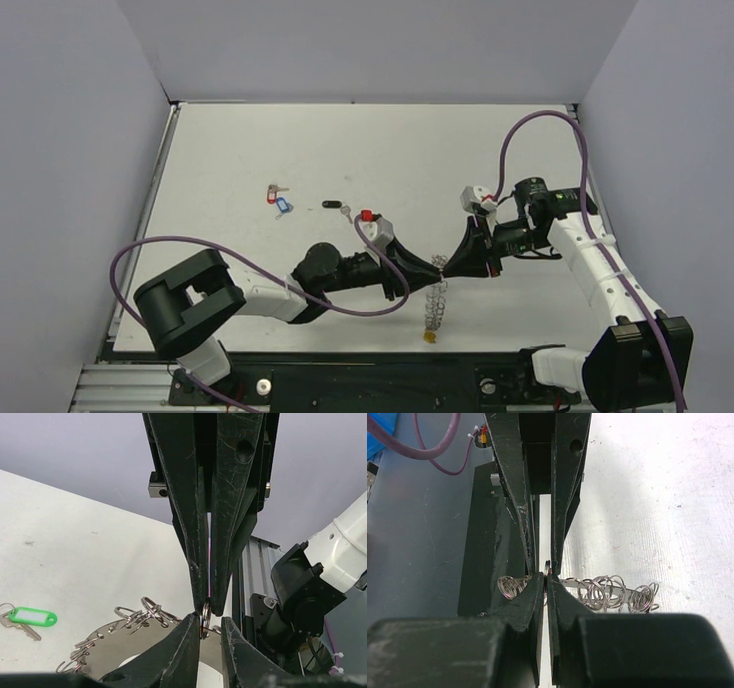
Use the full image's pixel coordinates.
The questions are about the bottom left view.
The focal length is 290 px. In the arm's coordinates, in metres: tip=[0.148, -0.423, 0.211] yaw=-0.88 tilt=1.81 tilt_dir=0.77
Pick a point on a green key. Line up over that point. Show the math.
Green key: pixel (29, 617)
Spot straight below the gripper: (209, 620)
Error right in the picture ≈ -0.159 m
Error up in the picture ≈ 0.130 m
Picture right, in the arm's axes = (cos(yaw), sin(yaw)) = (cos(-0.88), sin(-0.88)) = (0.637, -0.771)
Picture up, in the arm's axes = (-sin(yaw), cos(yaw)) = (0.771, 0.637)
Move = error right × picture right + error up × picture up = -0.159 × (0.637, -0.771) + 0.130 × (0.771, 0.637) = (-0.001, 0.205) m
New position = tip + move = (0.148, -0.423) + (-0.001, 0.205) = (0.147, -0.218) m
Length of the move = √((-0.001)² + 0.205²) = 0.205 m
Lined up to begin with (within 0.02 m)? 0.205 ≥ 0.02, so no
